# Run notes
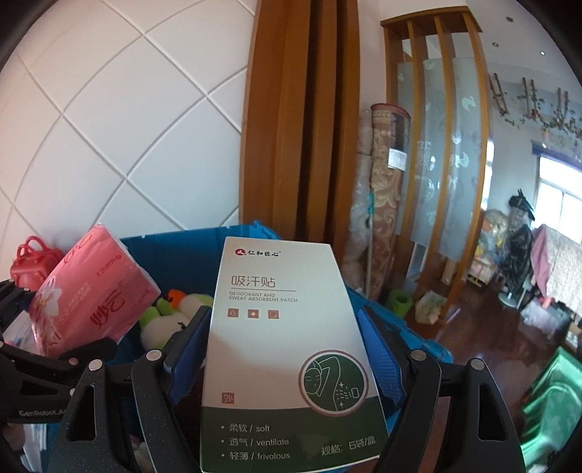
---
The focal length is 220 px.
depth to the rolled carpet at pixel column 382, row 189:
95.8 cm
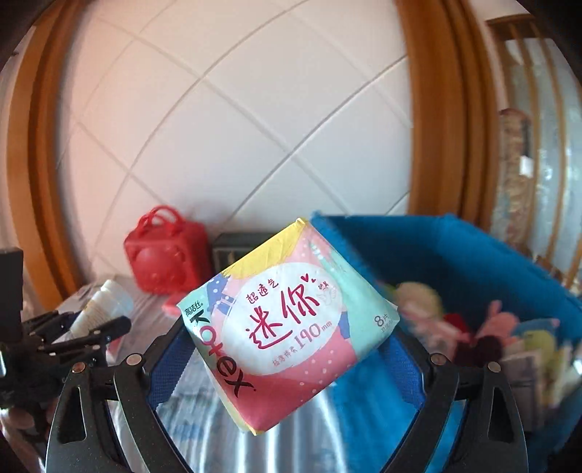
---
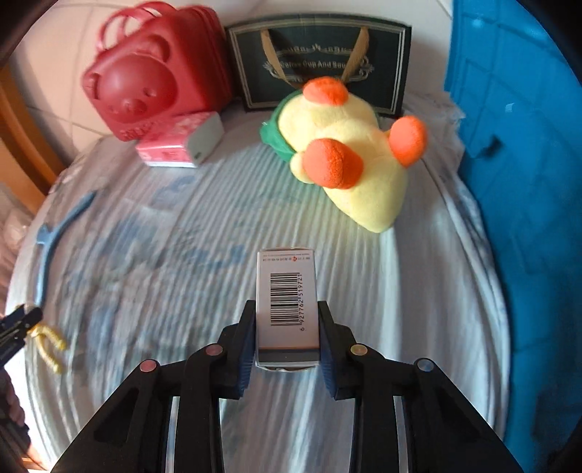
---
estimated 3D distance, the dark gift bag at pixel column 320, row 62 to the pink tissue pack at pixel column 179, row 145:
23.0 cm
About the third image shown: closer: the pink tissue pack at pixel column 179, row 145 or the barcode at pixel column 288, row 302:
The barcode
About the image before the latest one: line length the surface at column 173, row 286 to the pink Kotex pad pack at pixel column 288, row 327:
64.1 cm
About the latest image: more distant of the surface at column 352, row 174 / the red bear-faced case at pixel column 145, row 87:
The red bear-faced case at pixel column 145, row 87
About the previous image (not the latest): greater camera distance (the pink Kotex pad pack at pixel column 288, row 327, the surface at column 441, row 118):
The surface at column 441, row 118
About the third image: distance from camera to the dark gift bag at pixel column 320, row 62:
23.6 cm
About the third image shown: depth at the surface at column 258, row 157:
26.8 cm
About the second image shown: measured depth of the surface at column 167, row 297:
67.0 cm
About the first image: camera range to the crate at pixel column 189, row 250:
53.1 cm
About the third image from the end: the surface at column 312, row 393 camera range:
7.5 cm
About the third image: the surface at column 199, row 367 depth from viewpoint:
6.5 cm
